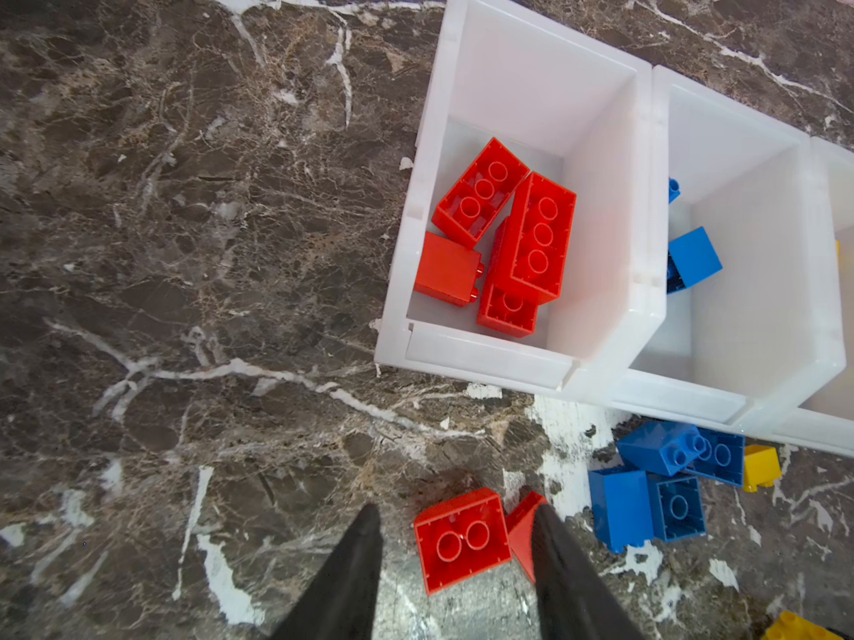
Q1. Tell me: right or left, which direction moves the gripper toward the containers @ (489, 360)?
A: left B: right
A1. B

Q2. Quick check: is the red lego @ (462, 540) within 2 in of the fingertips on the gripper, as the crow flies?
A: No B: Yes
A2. A

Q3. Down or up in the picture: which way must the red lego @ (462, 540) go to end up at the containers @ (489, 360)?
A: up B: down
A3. A

